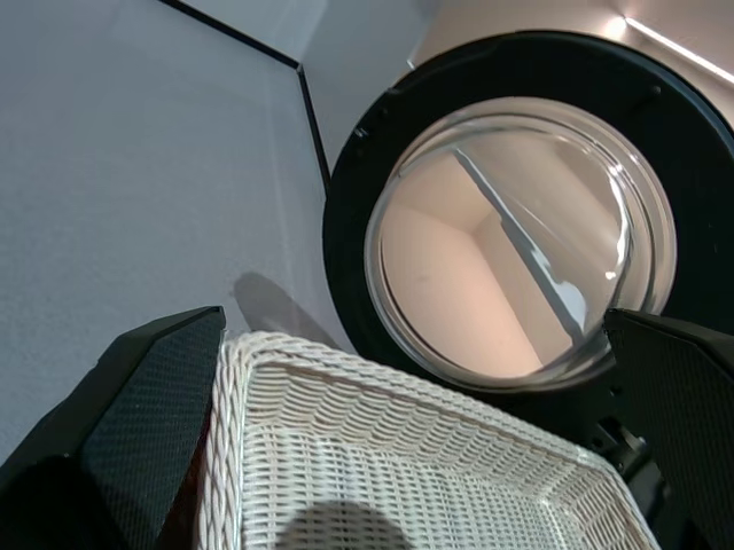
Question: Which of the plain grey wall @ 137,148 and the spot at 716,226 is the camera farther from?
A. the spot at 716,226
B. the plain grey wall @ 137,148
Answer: B. the plain grey wall @ 137,148

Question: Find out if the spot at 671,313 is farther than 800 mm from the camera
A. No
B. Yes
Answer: A. No

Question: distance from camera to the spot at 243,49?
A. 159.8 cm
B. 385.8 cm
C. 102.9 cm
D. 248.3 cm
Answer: A. 159.8 cm

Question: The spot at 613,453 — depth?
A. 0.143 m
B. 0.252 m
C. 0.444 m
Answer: C. 0.444 m

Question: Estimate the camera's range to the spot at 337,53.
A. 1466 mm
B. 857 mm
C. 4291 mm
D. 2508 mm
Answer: A. 1466 mm

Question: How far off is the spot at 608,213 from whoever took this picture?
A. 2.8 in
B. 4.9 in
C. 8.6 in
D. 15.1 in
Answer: D. 15.1 in

